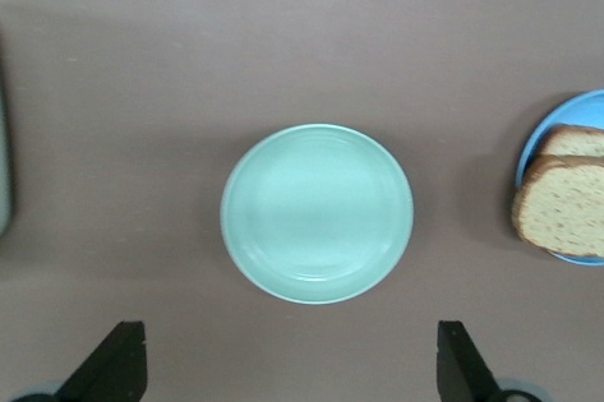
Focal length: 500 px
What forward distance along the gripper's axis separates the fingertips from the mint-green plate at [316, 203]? 14.6 inches
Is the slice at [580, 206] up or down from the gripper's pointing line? down
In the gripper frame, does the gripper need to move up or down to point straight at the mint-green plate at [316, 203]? down
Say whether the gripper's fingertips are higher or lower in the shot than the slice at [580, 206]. lower
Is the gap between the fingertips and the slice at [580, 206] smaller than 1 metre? yes
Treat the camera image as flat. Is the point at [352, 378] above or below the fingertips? below
